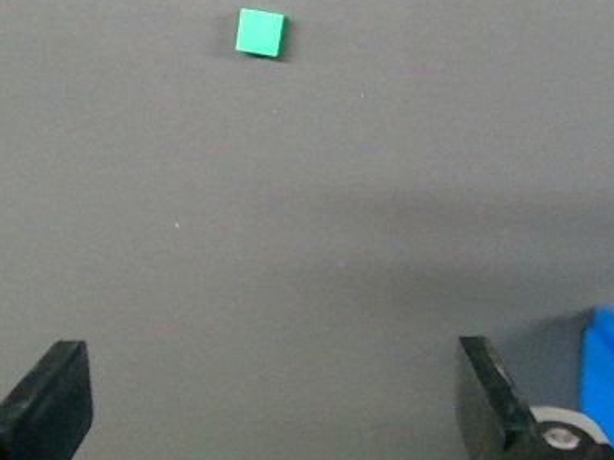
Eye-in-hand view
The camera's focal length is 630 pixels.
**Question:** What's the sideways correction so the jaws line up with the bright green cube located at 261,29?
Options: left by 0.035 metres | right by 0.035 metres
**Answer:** left by 0.035 metres

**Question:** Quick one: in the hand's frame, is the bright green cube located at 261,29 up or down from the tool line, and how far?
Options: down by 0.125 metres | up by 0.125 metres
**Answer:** up by 0.125 metres

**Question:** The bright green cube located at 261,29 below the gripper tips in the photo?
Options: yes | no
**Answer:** no

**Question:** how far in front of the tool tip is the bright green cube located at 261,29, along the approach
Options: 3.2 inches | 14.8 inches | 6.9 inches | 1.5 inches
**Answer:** 14.8 inches

